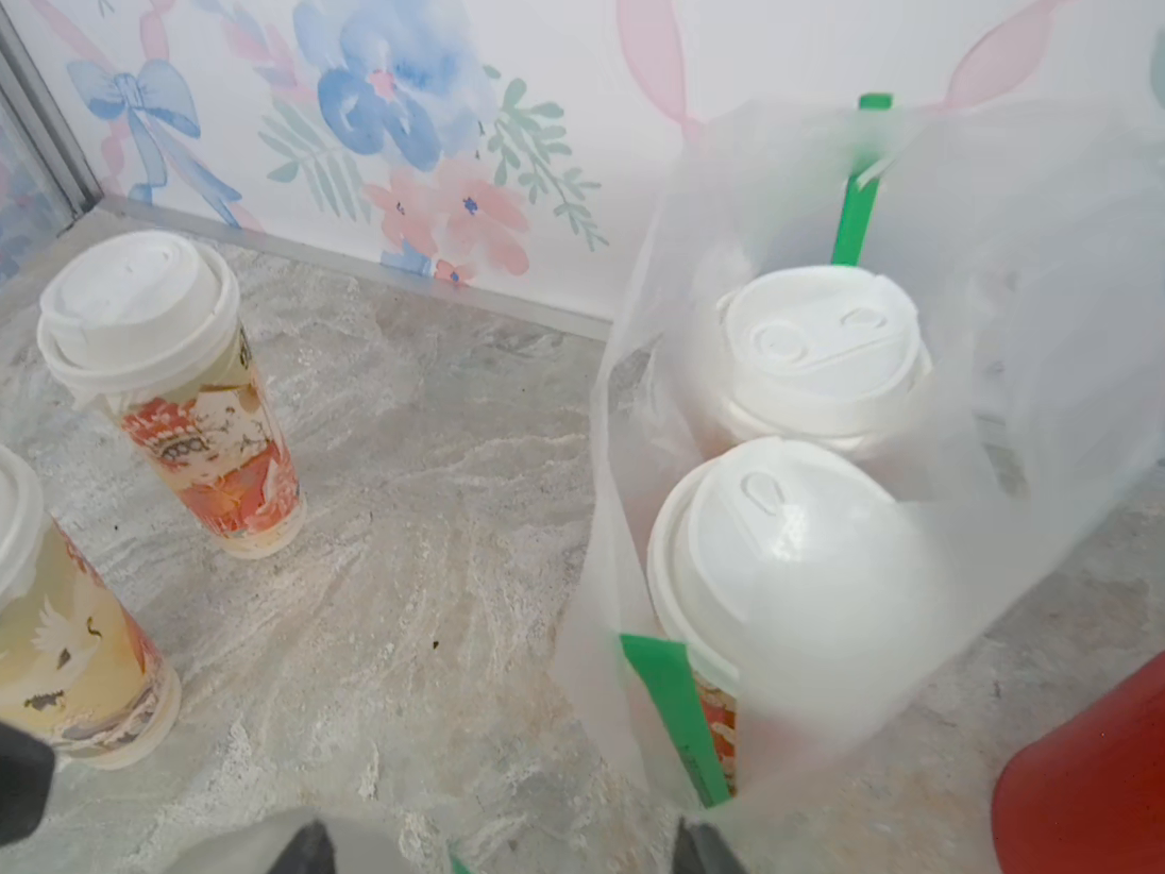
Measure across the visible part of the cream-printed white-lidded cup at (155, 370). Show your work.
Physical size ≈ 14.5 cm
Endpoints: (115, 238), (202, 521)
Size in the image = √((202 − 115)² + (521 − 238)²) = 296 px
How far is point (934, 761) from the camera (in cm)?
35.7
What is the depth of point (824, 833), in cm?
34.2
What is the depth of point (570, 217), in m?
0.526
